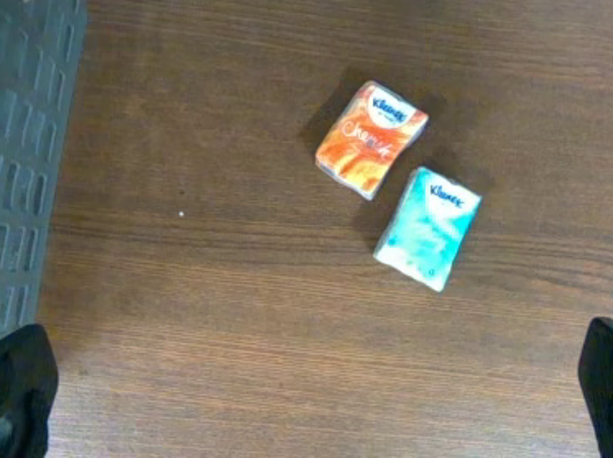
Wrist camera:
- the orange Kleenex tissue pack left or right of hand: Right.
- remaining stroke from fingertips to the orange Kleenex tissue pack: 30 cm.
